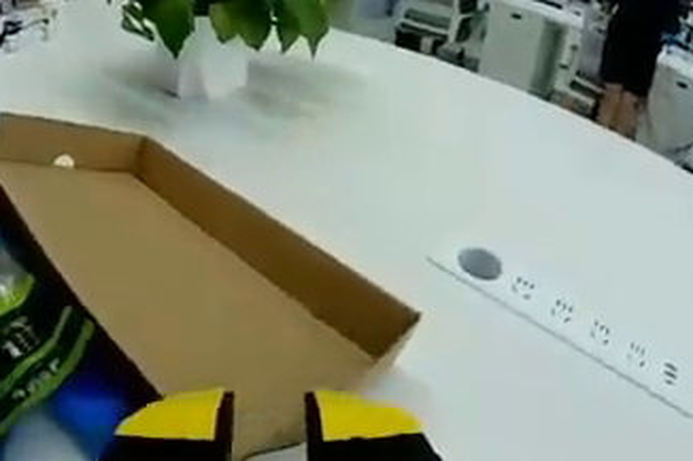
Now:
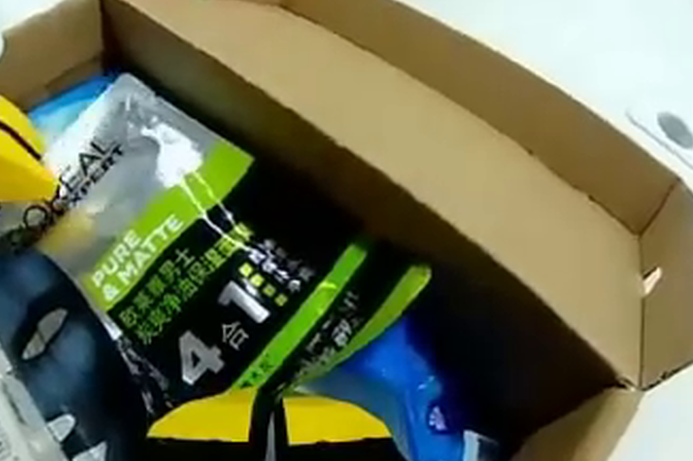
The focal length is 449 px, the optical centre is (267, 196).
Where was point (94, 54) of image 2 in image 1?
out of view
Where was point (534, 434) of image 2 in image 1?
out of view
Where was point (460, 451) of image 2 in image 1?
out of view
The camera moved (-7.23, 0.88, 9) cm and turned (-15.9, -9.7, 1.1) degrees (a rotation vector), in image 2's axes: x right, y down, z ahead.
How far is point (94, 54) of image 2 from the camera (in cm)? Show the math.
In image 1: out of view, so can't triangulate
Depth ≈ 24.6 cm
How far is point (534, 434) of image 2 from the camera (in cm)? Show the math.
In image 1: out of view, so can't triangulate
Depth ≈ 9.5 cm
